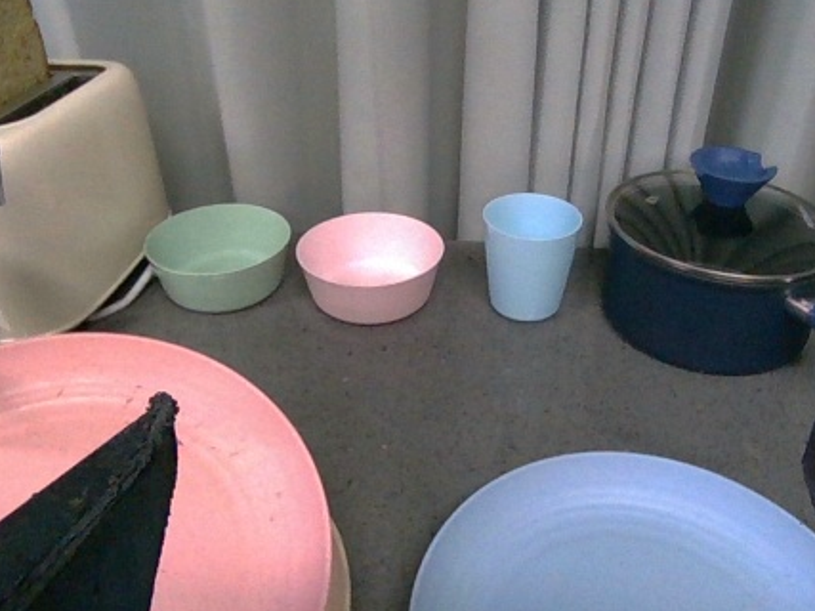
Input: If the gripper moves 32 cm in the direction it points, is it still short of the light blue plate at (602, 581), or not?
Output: No.
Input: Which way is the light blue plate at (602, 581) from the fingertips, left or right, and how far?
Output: 8.4 cm right.
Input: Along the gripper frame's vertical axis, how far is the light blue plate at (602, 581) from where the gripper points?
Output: 26.9 cm down.
